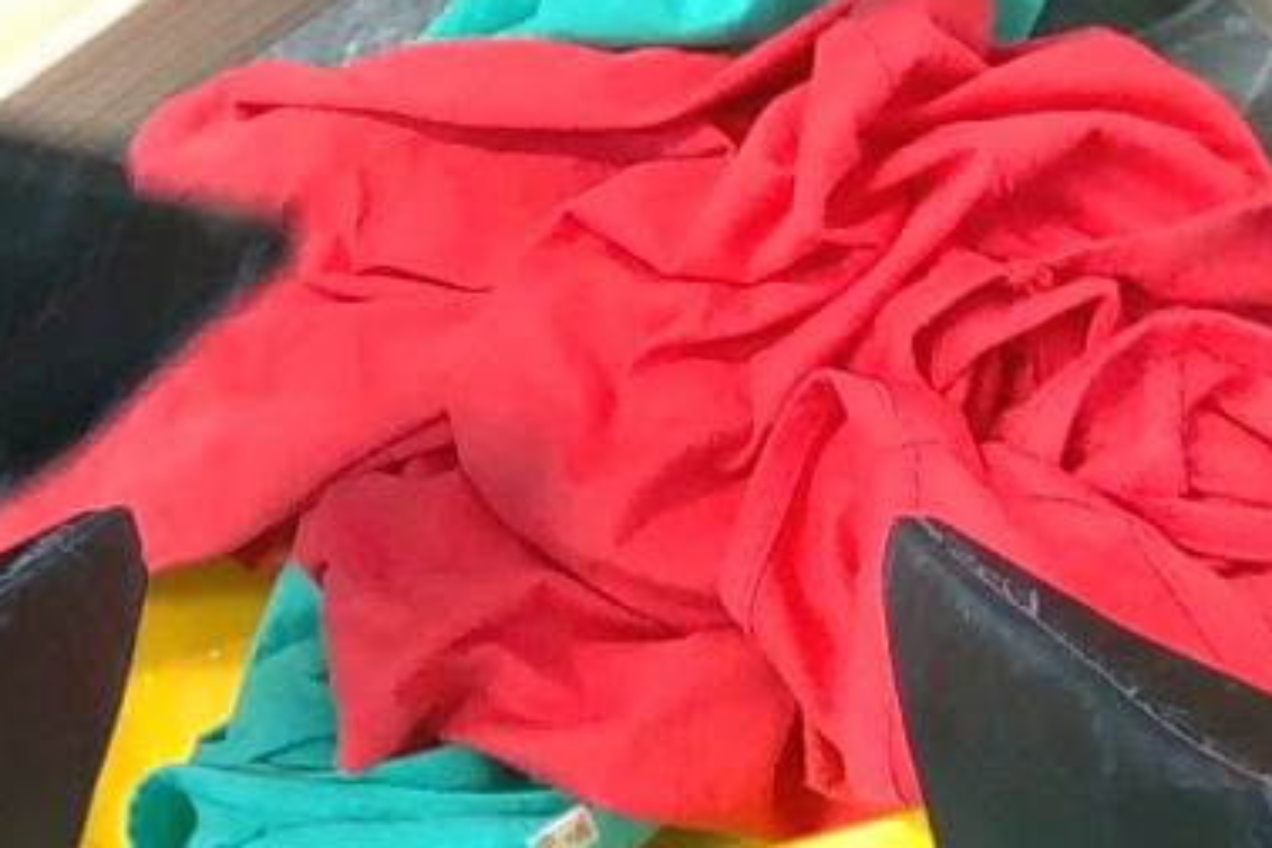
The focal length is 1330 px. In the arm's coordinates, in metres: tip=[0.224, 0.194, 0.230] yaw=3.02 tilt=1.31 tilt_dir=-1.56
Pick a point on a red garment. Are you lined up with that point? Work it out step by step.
Red garment: pixel (617, 358)
Going straight down, the gripper lands at: (854, 722)
Offset right in the image ≈ -0.054 m
Offset up in the image ≈ 0.093 m
Image right, in the arm's axes = (cos(yaw), sin(yaw)) = (cos(3.02), sin(3.02)) = (-0.993, 0.121)
Image up, in the arm's axes = (-sin(yaw), cos(yaw)) = (-0.121, -0.993)
Move = offset right * image right + offset up * image up = -0.054 * (-0.993, 0.121) + 0.093 * (-0.121, -0.993) = (0.042, -0.099) m
New position = tip + move = (0.224, 0.194) + (0.042, -0.099) = (0.266, 0.095) m
Length of the move = sqrt(0.042^2 + (-0.099)^2) = 0.108 m
Lined up (within 0.02 m)? 0.108 >= 0.02, so no
